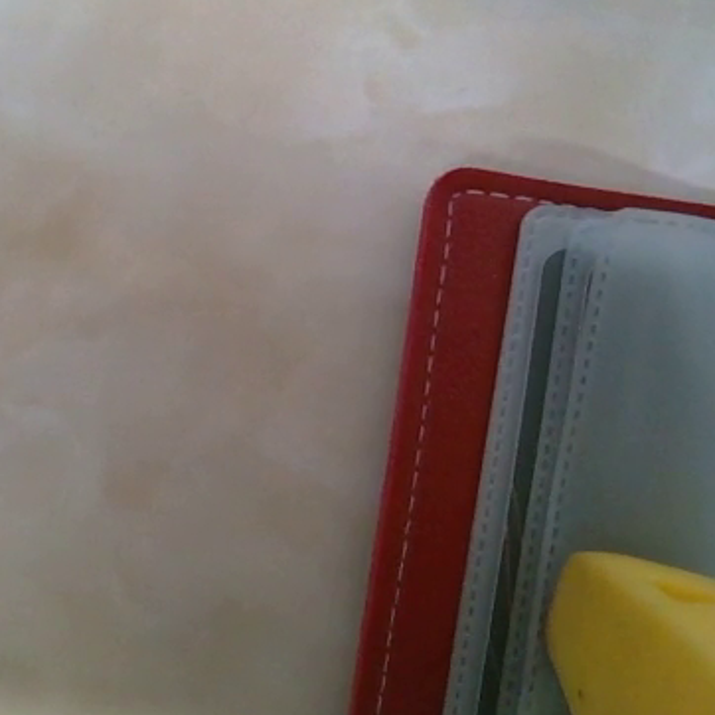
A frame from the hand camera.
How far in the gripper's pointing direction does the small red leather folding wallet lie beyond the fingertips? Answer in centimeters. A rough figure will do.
3
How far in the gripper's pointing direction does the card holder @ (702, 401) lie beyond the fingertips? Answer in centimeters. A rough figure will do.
1
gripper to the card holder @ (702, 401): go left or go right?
right
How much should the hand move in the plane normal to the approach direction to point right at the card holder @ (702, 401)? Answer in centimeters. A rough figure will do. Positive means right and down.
(5, -2)
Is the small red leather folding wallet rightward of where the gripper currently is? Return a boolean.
true
